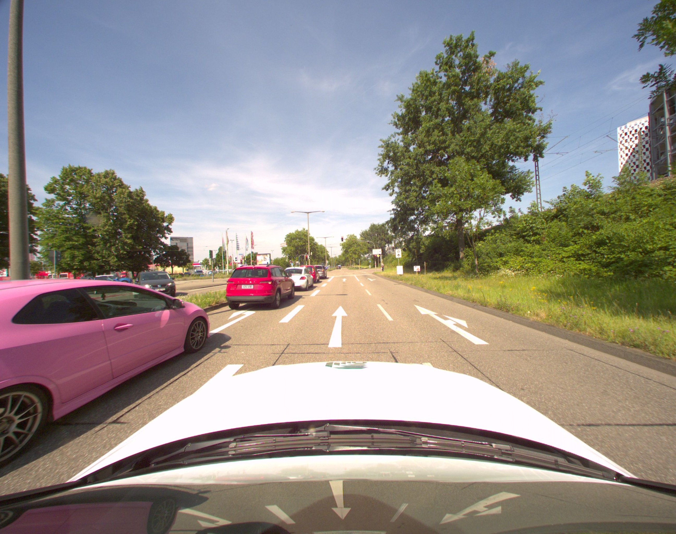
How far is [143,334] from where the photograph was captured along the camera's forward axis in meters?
3.37

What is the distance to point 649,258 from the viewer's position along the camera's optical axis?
9376 millimetres

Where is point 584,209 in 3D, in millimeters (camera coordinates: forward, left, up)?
(14768, -14122, 3220)

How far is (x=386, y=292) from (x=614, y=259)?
9.64 meters

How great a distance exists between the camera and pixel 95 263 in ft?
156

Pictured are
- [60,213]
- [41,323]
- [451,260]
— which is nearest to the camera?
[41,323]

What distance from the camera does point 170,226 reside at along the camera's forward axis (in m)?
62.2

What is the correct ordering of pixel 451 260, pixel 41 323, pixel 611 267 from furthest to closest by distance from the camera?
pixel 451 260 > pixel 611 267 > pixel 41 323

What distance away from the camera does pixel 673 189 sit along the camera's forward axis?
10.5 m

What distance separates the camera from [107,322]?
2.91 metres

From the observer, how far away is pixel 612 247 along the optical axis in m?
10.2

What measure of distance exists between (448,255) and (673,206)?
2103 centimetres

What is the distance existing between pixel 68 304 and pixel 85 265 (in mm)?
62756

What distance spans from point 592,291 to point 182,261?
77.9 metres

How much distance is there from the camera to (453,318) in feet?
22.6

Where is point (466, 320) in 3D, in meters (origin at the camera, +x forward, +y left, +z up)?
(6.77, -3.31, -1.44)

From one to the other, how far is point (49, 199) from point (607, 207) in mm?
77458

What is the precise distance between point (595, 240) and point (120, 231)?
7524cm

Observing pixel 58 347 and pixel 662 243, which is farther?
pixel 662 243

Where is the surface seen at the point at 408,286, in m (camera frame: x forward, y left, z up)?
(17.73, -4.57, -1.43)

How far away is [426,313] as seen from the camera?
7.82 m

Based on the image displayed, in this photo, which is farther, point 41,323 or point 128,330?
point 128,330

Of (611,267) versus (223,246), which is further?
(223,246)
